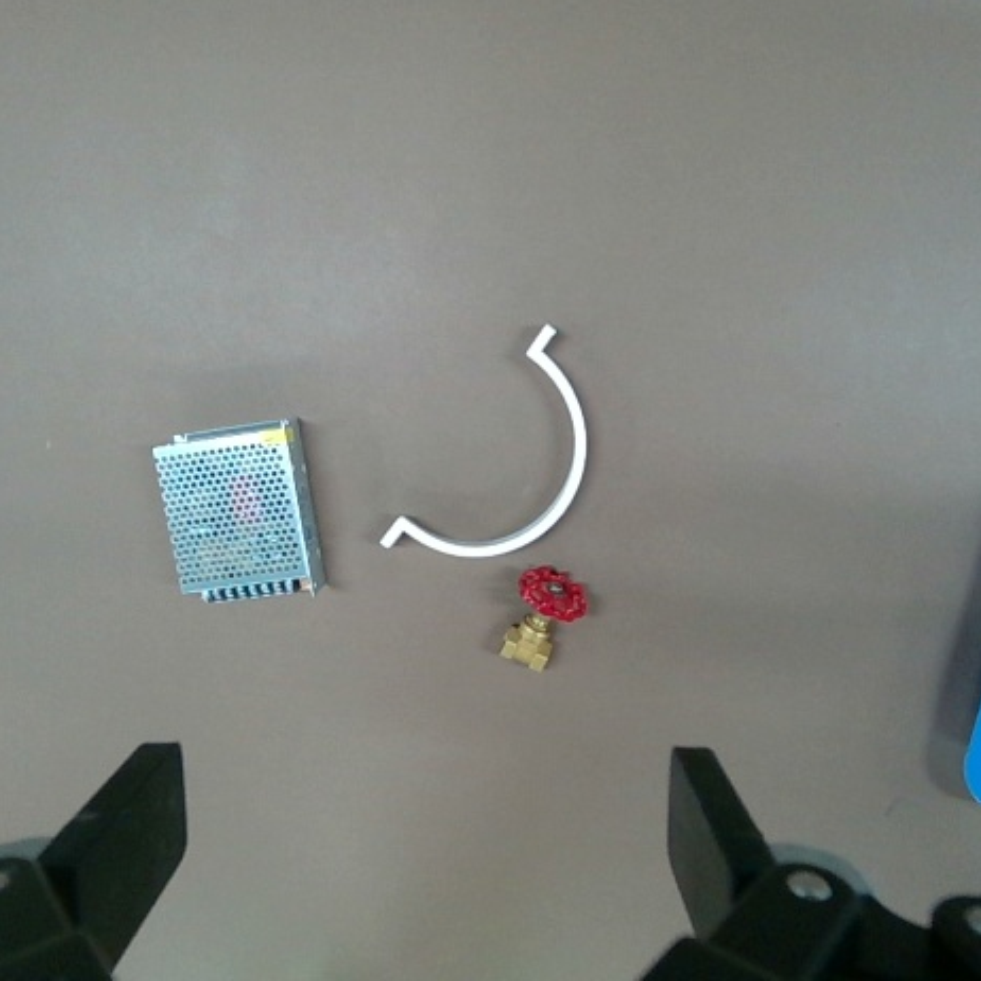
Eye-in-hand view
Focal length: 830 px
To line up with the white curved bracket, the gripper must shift right.
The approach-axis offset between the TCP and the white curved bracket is 0.432 meters.
